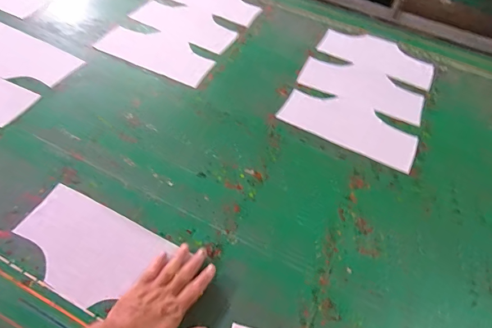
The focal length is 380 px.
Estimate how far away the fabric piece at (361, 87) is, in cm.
96.9
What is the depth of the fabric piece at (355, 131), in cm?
87.5
